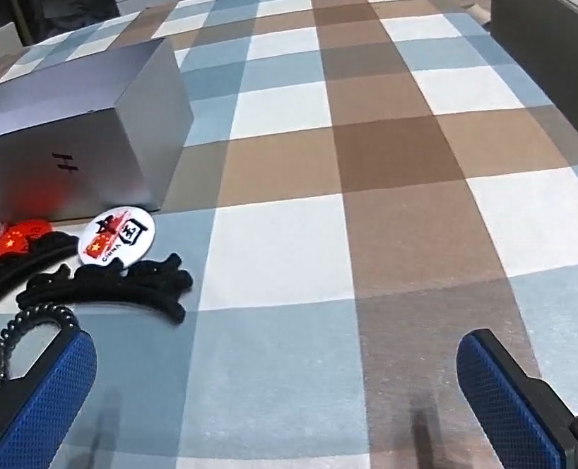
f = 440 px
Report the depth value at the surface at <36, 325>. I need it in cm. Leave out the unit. 18.0
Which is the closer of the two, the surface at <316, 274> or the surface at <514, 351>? surface at <514, 351>
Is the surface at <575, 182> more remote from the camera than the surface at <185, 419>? yes
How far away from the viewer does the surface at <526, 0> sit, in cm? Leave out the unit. 31.7
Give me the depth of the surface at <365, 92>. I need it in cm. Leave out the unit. 27.8
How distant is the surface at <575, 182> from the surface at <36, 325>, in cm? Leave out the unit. 27.8
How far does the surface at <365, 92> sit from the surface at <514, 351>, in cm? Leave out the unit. 19.8
